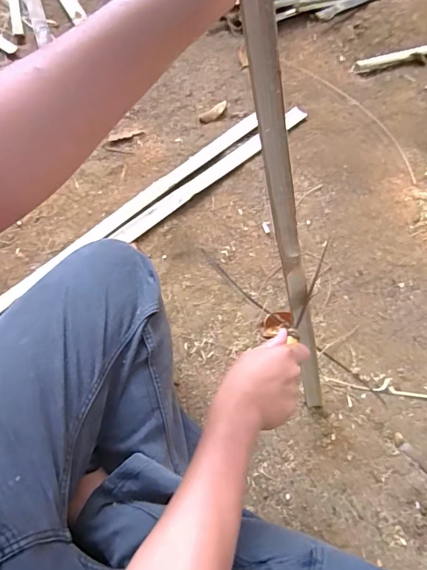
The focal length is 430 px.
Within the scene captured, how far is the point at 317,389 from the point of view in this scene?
74.0cm

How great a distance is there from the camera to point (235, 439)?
1.326 ft

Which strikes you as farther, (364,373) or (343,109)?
(343,109)

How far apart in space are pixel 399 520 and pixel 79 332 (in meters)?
0.54

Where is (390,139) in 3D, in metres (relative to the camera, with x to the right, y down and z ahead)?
(0.422, -0.342, 1.116)

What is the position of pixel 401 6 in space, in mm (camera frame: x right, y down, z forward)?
(577, -855, 1475)

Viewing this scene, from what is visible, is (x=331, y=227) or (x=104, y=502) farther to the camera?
(x=331, y=227)

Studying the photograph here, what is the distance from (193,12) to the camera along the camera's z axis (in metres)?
0.31

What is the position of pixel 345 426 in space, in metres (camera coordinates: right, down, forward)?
(0.212, 0.238, 0.709)

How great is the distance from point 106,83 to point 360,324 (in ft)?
2.13

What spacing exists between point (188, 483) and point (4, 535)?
0.18 m

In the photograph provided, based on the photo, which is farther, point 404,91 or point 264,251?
point 404,91

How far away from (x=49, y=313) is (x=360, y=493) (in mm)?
526

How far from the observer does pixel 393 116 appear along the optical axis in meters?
1.18

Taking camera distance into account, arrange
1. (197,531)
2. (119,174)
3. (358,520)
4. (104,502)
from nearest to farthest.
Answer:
(197,531) → (104,502) → (358,520) → (119,174)

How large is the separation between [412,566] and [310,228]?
0.63m

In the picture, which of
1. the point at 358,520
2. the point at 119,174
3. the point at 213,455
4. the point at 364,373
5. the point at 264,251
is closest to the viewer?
the point at 213,455

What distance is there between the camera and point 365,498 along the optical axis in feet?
2.12

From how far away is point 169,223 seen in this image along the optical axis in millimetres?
945

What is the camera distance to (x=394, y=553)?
0.61 metres

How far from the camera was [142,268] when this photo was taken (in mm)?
582

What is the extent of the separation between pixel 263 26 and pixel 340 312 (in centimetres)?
56.8

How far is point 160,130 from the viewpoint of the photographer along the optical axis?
3.702 feet
